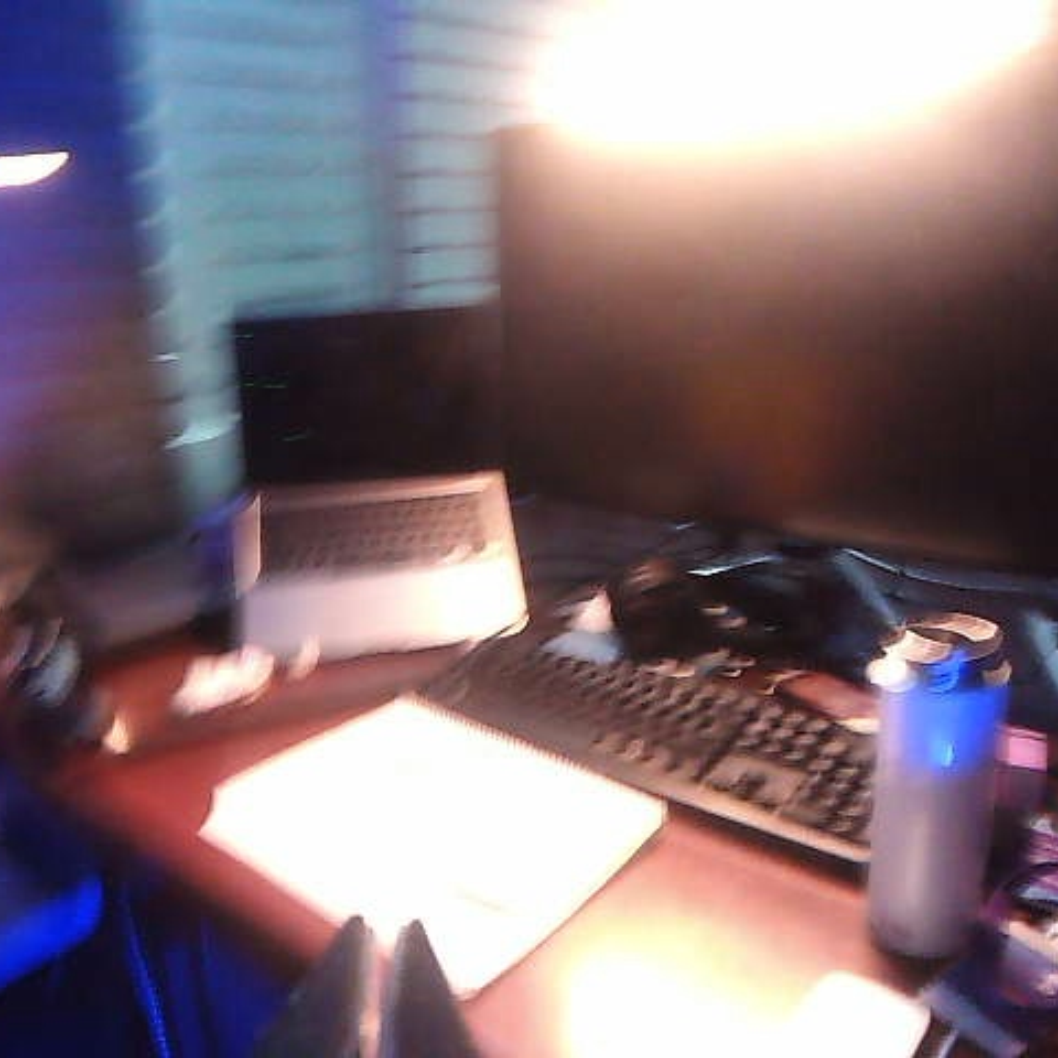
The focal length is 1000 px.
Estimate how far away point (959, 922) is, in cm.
60.7
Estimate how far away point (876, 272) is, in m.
0.868
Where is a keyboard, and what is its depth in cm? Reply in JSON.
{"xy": [741, 754], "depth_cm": 79.7}
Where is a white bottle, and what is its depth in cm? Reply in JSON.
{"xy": [942, 673], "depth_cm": 56.6}
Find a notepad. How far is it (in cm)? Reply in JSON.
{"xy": [408, 814], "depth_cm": 78.0}
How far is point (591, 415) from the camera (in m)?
1.115
